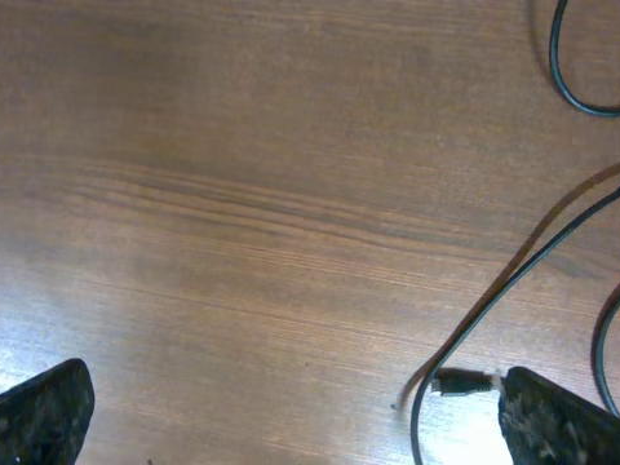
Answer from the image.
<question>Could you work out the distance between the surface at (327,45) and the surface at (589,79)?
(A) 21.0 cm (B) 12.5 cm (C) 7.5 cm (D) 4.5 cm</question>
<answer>(A) 21.0 cm</answer>
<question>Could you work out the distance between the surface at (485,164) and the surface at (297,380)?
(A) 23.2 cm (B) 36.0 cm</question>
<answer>(A) 23.2 cm</answer>
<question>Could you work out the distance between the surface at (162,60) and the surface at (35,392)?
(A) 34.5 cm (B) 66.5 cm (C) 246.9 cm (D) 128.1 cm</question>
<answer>(A) 34.5 cm</answer>
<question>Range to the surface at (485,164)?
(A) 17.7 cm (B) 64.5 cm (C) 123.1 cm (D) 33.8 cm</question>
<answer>(D) 33.8 cm</answer>
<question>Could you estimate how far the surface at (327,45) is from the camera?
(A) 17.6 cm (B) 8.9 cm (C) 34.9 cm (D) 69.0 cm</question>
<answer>(C) 34.9 cm</answer>
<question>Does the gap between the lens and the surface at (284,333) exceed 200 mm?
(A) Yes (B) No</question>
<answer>(A) Yes</answer>
